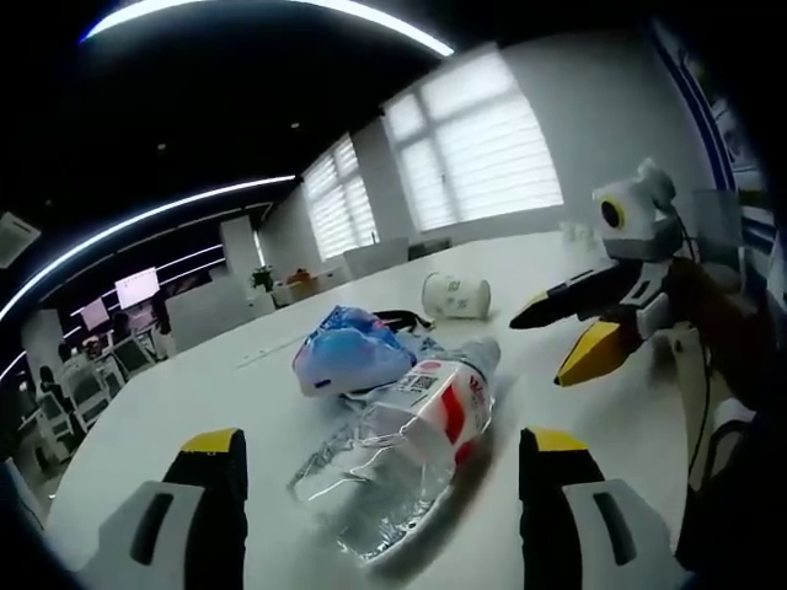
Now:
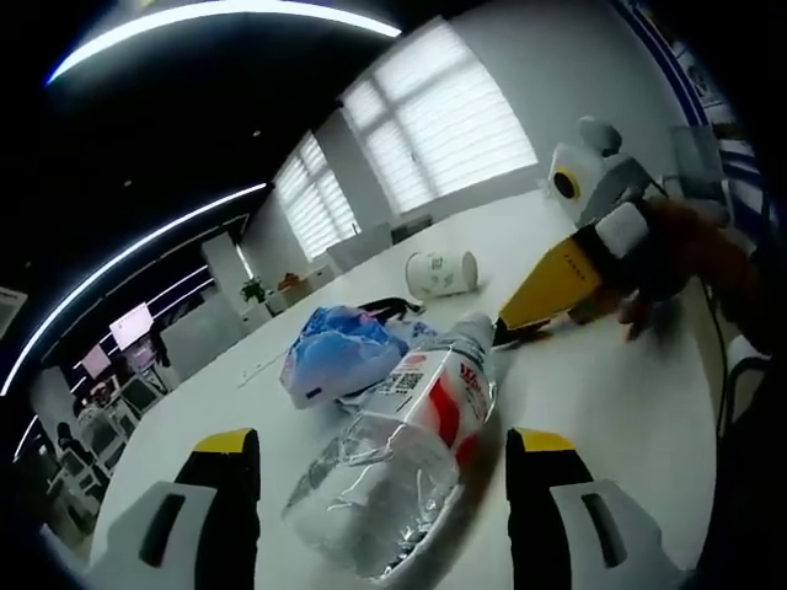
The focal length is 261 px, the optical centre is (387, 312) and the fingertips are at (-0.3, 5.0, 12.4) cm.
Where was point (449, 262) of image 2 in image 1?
[465, 286]
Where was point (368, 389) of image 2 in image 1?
[376, 388]
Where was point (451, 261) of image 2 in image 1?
[468, 286]
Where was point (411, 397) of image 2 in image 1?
[426, 395]
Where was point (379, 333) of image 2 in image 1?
[392, 340]
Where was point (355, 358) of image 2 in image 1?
[369, 358]
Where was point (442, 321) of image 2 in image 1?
[450, 340]
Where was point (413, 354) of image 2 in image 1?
[429, 361]
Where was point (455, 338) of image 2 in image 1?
[466, 354]
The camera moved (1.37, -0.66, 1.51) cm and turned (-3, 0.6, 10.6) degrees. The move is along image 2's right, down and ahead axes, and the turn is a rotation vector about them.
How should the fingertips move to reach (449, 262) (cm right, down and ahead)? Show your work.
Same point in image 1: (465, 286)
Lens distortion: small
With the camera's turn undone = (465, 286) rotated by (3, -0.6, -10.6) degrees = (455, 259)
Disparity in x = 455 − 449 = 6 px, too small to triangulate
Depth by eye ≈ 32.5 cm
Right of the camera ≈ 7.9 cm
Down from the camera ≈ -6.4 cm
Offset = (right, down, depth) − fingertips = (7.9, -6.4, 32.5) − (-0.3, 5.0, 12.4) = (8.2, -11.4, 20.1) cm
Would the fingertips close on that exact spot? no
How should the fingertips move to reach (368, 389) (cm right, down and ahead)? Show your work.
Same point in image 1: (376, 388)
Lens distortion: too large to triangulate
Depth by eye ≈ 20.9 cm
Right of the camera ≈ -1.6 cm
Down from the camera ≈ 6.3 cm
Offset = (right, down, depth) − fingertips = (-1.6, 6.3, 20.9) − (-0.3, 5.0, 12.4) = (-1.3, 1.3, 8.5) cm
Would the fingertips close on that exact spot? no
